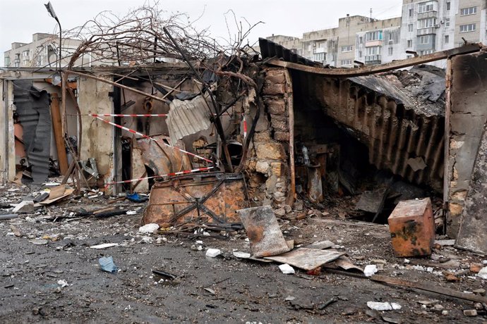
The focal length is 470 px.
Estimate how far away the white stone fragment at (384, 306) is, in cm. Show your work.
Edges: (366, 305), (401, 306)
True size ~ 32.2 cm
Apparent size = sqrt((401 - 366)**2 + (306 - 305)**2) = 35 px
Depth = focal length * true size / apparent size = 470 * 32.2 / 35 = 432.4 cm
